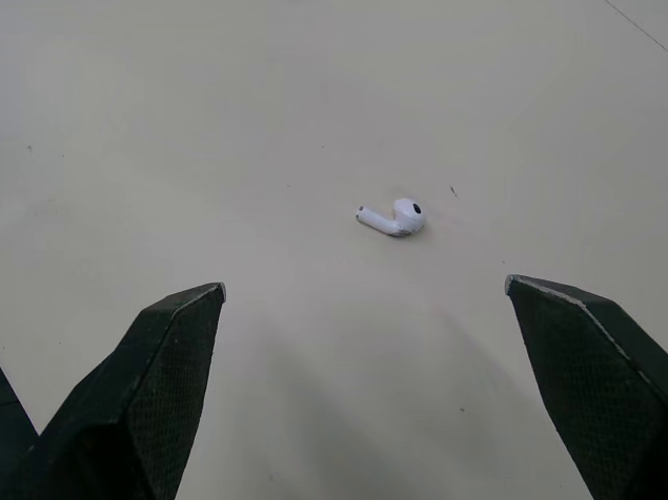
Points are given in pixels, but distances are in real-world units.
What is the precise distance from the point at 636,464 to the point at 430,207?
147 mm

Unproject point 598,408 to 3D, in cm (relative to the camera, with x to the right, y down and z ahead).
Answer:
(4.5, 2.7, 6.8)

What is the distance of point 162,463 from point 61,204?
0.17m

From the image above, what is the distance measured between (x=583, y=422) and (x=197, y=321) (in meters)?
0.08

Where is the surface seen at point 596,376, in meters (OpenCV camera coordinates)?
(0.045, 0.022, 0.068)

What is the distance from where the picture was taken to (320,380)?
0.14 m

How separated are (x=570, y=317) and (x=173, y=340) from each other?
73 millimetres

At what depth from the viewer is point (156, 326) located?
7.1 centimetres

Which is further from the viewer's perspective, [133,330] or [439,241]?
[439,241]

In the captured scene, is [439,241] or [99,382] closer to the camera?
[99,382]

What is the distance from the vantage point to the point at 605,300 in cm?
7.5

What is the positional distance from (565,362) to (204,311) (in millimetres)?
74

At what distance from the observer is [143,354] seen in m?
0.06

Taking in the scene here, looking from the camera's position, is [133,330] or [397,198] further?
[397,198]

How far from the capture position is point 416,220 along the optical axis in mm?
181

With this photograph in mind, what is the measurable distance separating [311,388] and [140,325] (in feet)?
0.25

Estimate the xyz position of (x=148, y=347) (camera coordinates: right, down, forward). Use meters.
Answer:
(-0.030, 0.016, 0.066)

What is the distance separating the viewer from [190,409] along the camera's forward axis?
0.08 m

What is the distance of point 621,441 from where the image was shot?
0.206ft

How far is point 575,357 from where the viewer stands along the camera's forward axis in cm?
7.4

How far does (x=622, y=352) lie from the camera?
63 millimetres
